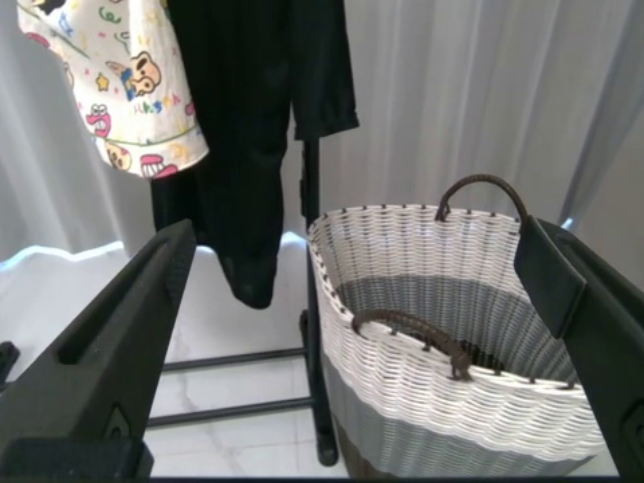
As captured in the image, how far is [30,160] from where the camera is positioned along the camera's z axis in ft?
4.01

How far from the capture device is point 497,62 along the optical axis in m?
1.19

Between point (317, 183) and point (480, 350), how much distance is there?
0.45 meters

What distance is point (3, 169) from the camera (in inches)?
48.73

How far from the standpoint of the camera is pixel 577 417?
0.47m

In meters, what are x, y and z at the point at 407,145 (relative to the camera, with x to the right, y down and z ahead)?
(0.251, -0.284, 1.287)

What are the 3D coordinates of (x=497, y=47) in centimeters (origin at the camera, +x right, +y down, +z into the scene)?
(47.3, -52.6, 117.1)

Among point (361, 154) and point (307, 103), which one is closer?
point (307, 103)

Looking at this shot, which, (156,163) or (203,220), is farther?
(203,220)

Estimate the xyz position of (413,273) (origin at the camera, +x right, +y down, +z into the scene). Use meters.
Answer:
(0.173, 0.059, 0.824)

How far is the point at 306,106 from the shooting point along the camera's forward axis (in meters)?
0.46

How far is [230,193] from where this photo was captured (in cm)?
65.4

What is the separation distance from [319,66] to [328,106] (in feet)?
0.13

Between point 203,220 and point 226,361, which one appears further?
point 226,361

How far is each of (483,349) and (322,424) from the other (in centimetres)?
34.5

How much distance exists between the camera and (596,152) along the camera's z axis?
1330mm

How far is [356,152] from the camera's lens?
1283 millimetres

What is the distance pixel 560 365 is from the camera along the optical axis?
0.68 metres

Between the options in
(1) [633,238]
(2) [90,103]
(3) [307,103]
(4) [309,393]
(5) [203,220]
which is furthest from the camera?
(1) [633,238]

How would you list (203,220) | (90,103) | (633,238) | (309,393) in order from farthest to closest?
(633,238), (309,393), (203,220), (90,103)

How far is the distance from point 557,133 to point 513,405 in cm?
111.1

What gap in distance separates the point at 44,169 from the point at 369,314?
1150mm

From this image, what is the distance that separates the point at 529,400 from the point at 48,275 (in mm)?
1300
